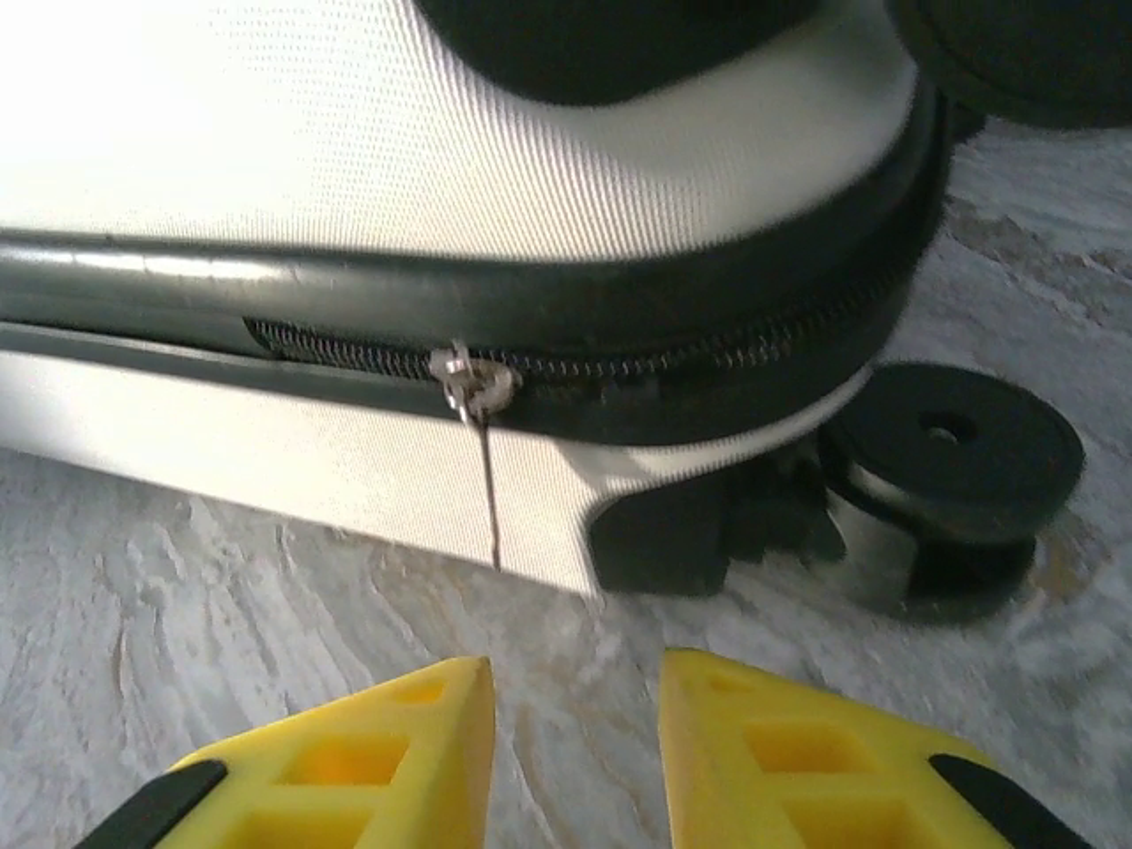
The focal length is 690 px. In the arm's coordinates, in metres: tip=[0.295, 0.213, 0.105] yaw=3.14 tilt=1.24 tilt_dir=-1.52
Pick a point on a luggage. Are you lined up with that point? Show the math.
Luggage: pixel (437, 275)
Spot straight below the gripper: below the picture
Gap right in the picture ≈ -0.015 m
Gap up in the picture ≈ 0.049 m
Picture right, in the arm's axes = (cos(yaw), sin(yaw)) = (cos(3.14), sin(3.14)) = (-1.000, 0.002)
Picture up, in the arm's axes = (-sin(yaw), cos(yaw)) = (-0.002, -1.000)
Move = gap right × picture right + gap up × picture up = -0.015 × (-1.000, 0.002) + 0.049 × (-0.002, -1.000) = (0.015, -0.049) m
Target = tip + move = (0.295, 0.213) + (0.015, -0.049) = (0.310, 0.164) m
Distance to move = √(0.015² + (-0.049)²) = 0.051 m
Lined up (within 0.02 m)? 0.051 ≥ 0.02, so no
